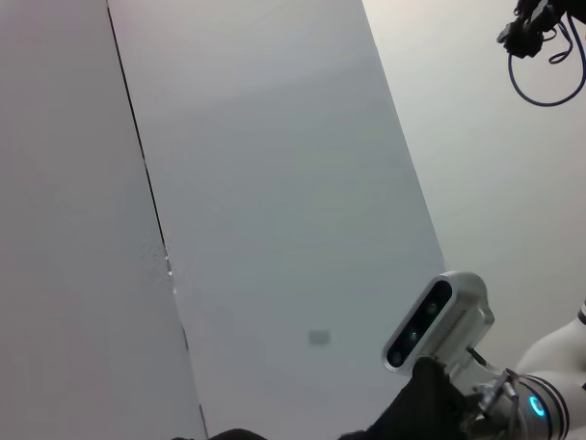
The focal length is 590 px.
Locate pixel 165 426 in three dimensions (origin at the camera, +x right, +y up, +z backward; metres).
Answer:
(-0.171, -0.277, -0.790)

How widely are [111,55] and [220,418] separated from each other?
2.011 ft

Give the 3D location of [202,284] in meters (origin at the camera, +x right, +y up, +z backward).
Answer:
(-0.141, -0.100, -0.915)

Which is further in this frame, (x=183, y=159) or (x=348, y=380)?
(x=183, y=159)

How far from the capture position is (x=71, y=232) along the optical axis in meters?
0.741

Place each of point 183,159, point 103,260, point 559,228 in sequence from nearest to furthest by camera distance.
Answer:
point 103,260 < point 183,159 < point 559,228

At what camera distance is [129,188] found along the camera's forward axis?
2.986 feet

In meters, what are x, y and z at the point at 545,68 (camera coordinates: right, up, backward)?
(0.712, 0.427, -1.682)

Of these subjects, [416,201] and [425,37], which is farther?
[425,37]

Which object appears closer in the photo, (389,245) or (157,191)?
(389,245)

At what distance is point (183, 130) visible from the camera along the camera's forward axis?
961 millimetres

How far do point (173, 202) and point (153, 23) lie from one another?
0.311 metres

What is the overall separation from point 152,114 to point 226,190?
19.1 centimetres

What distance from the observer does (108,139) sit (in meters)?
0.899

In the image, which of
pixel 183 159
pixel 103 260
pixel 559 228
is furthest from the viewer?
pixel 559 228

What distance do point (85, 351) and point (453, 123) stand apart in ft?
4.396

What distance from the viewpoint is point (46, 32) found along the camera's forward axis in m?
0.834

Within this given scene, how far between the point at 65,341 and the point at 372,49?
59.1cm

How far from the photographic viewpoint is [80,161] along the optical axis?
2.655 feet

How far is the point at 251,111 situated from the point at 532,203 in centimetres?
104.9

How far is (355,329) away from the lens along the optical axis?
84.0 centimetres

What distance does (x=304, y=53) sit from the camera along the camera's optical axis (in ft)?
3.017

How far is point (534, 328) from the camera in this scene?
1.608 meters
